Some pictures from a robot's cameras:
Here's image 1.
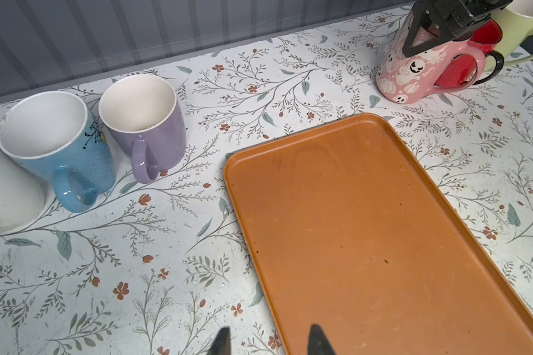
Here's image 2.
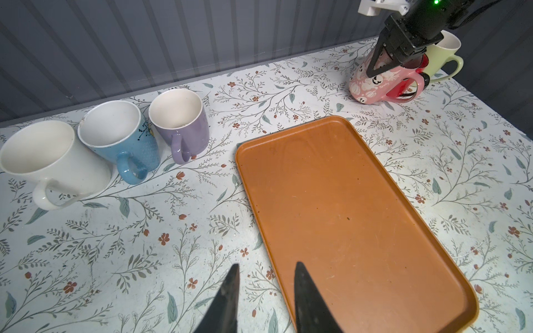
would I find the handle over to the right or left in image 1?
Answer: left
